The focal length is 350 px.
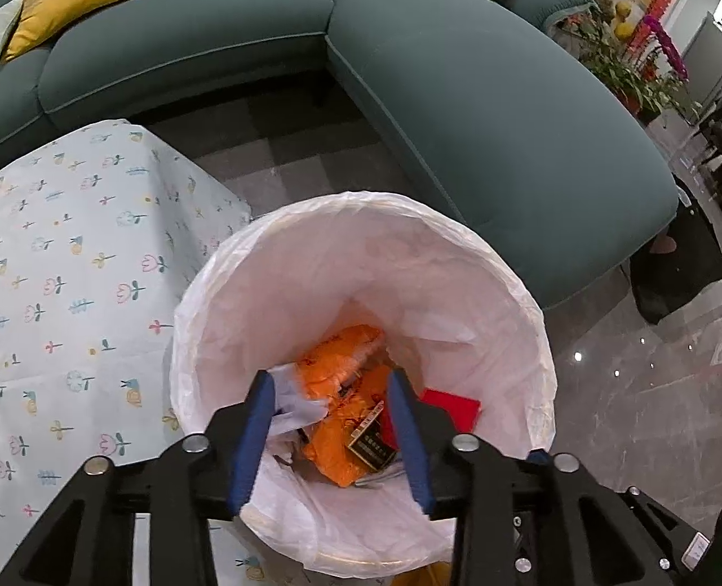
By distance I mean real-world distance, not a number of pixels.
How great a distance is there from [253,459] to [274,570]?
0.16 meters

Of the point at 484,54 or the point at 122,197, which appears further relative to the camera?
the point at 484,54

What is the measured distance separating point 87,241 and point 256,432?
24.6cm

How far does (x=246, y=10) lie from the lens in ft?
1.76

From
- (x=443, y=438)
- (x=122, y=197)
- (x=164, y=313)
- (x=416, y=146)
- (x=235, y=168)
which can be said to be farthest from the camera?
(x=235, y=168)

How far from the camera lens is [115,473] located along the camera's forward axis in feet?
0.19

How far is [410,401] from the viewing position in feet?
0.33

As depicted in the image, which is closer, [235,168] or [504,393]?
[504,393]

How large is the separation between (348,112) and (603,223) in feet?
2.66

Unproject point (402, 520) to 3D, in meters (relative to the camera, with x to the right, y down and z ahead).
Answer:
(0.034, 0.166, 0.213)

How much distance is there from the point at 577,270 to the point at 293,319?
1.288 feet

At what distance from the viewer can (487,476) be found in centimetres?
6.6

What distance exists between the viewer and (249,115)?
89.8 centimetres

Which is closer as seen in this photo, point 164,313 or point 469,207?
point 164,313

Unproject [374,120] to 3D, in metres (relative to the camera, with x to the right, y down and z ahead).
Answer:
(0.035, -0.372, 0.688)

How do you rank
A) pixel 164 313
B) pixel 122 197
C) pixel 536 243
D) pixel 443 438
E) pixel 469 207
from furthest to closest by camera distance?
pixel 469 207 → pixel 536 243 → pixel 122 197 → pixel 164 313 → pixel 443 438

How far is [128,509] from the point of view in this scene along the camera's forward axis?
0.06 meters

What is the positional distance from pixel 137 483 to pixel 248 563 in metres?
0.15

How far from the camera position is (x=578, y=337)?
2.698ft

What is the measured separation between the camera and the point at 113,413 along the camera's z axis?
17.5cm

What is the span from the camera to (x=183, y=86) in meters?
0.62

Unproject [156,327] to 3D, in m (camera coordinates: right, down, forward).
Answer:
(-0.136, 0.024, 0.204)

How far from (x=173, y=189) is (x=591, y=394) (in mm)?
1019
